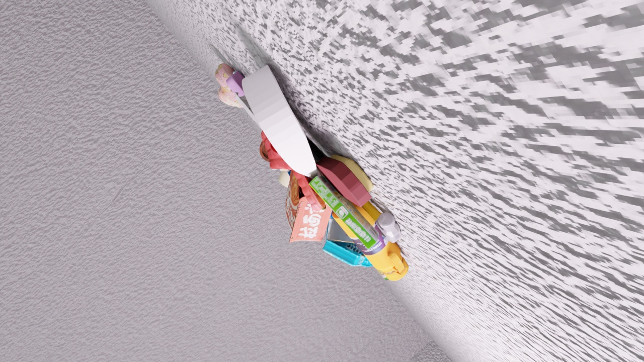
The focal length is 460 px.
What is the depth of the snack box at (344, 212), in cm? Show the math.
Edges: (314, 176), (376, 244)
Physical span across the line of sight ≈ 18.2 cm
Span in the image = √((376 - 314)² + (244 - 176)²) = 92 px
Depth = focal length · physical span / span in the image = 460 · 18.2 / 92 = 91.0 cm
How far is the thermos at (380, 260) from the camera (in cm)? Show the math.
Edges: (356, 207), (408, 269)
Physical span across the line of sight ≈ 18.6 cm
Span in the image = √((408 - 356)² + (269 - 207)²) = 81 px
Depth = focal length · physical span / span in the image = 460 · 18.6 / 81 = 105.6 cm
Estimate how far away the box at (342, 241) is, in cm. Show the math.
Edges: (330, 218), (371, 266)
Physical span across the line of sight ≈ 16.1 cm
Span in the image = √((371 - 330)² + (266 - 218)²) = 63 px
Depth = focal length · physical span / span in the image = 460 · 16.1 / 63 = 117.6 cm
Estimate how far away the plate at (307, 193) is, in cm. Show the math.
Edges: (289, 170), (314, 212)
Physical span across the line of sight ≈ 14.5 cm
Span in the image = √((314 - 289)² + (212 - 170)²) = 49 px
Depth = focal length · physical span / span in the image = 460 · 14.5 / 49 = 136.1 cm
